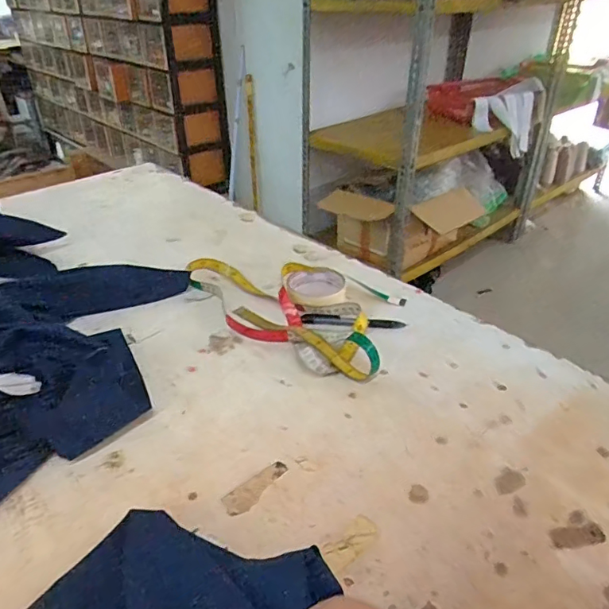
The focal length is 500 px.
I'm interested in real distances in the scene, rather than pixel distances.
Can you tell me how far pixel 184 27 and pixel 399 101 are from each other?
1.031 meters

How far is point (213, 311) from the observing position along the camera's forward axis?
67.9cm

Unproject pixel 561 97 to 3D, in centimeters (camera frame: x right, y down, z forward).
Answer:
(100.9, -81.2, 197.6)

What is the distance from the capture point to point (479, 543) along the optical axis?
15.80 inches

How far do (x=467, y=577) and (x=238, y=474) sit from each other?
20.7cm

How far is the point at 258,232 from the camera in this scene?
2.887 ft

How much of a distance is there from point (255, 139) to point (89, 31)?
0.985 meters

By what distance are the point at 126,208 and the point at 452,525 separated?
0.788 m

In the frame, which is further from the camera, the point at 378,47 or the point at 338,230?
the point at 338,230

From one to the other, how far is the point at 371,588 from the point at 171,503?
0.597ft

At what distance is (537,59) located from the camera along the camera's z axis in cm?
221.2

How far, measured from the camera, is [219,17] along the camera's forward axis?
6.598 feet

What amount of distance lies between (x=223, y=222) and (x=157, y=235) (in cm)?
11.9

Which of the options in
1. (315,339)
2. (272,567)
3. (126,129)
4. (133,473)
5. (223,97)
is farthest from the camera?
(126,129)

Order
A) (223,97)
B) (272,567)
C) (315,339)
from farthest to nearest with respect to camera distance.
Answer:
(223,97), (315,339), (272,567)

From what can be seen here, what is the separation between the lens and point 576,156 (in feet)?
7.913

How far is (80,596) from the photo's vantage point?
34.8 centimetres

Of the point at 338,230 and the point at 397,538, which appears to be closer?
the point at 397,538

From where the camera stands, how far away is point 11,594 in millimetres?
374

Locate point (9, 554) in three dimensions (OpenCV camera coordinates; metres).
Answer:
(-0.233, 0.198, 0.398)

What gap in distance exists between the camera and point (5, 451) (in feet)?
1.502

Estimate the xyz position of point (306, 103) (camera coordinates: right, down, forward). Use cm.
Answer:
(0.7, -73.8, 185.1)

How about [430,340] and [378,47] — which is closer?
[430,340]
